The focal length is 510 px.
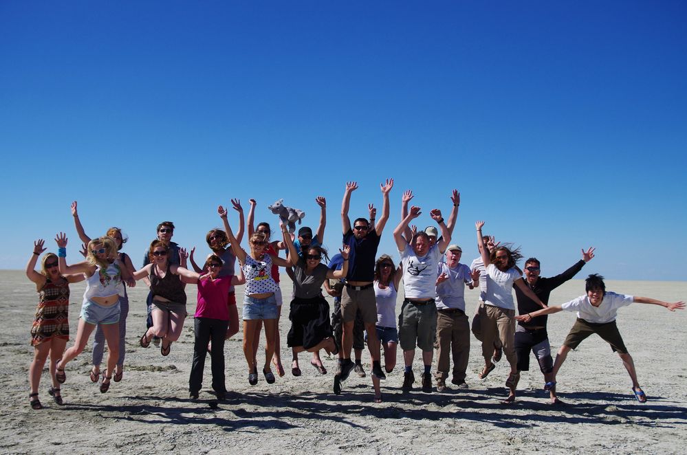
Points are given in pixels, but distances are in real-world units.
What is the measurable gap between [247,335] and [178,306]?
123cm

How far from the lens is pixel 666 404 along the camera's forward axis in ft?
23.8

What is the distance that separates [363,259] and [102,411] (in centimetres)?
393

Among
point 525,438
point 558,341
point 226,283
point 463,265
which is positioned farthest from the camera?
point 558,341

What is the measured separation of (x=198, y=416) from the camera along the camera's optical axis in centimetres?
637

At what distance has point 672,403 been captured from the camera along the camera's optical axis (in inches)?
287

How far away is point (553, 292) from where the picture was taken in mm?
36375

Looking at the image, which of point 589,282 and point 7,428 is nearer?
point 7,428

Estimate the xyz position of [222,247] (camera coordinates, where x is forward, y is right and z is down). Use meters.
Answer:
(7.53, -1.79, 0.29)

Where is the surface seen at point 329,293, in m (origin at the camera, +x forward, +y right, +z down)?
(8.47, -0.24, 1.09)

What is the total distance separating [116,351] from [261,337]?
24.4 feet

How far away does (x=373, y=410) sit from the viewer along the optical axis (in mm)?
6742

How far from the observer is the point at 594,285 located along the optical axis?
703 cm

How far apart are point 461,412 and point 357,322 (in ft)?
5.94

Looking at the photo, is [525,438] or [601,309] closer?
[525,438]

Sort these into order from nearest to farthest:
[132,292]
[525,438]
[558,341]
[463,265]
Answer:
[525,438] < [463,265] < [558,341] < [132,292]

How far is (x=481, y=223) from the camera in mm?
8266

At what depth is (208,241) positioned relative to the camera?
7539 mm

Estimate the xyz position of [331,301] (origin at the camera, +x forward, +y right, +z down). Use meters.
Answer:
(28.14, -0.65, 4.08)

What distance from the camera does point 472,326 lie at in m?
8.22

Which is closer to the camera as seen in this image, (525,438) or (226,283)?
(525,438)

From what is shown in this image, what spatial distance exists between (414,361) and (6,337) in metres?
9.60

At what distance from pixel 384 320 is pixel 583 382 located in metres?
3.67
